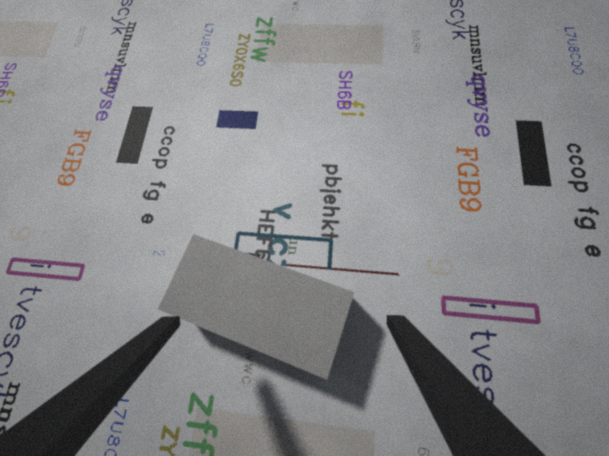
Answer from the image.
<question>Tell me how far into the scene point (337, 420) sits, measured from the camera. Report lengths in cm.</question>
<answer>12.8 cm</answer>
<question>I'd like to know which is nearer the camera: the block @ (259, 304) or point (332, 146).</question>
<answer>the block @ (259, 304)</answer>
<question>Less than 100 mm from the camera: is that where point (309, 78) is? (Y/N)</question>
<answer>N</answer>
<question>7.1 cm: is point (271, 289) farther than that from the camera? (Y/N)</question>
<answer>Y</answer>
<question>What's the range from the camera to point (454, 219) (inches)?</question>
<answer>5.9 in</answer>
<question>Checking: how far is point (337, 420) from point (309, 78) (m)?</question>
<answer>0.198 m</answer>
